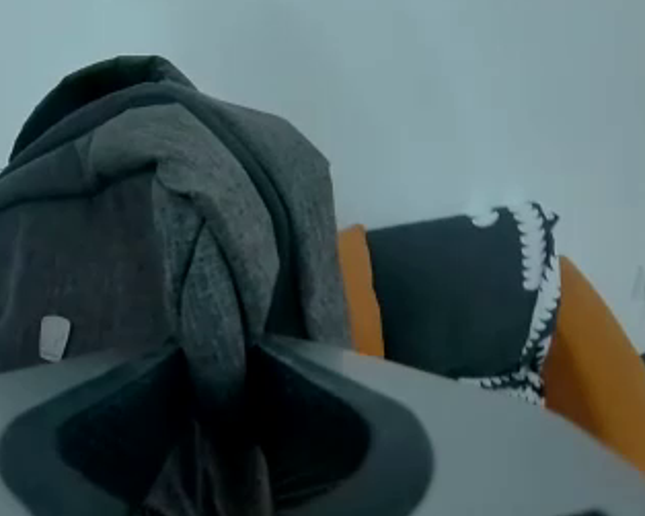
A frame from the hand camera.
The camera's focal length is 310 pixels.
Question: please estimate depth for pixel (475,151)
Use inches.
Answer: about 19.4 inches

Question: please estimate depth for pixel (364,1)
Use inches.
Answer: about 14.4 inches

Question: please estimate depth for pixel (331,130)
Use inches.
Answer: about 19.0 inches

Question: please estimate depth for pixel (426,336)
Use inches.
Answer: about 22.4 inches

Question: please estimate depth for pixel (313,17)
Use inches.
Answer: about 14.9 inches

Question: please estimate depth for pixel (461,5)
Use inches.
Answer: about 14.4 inches

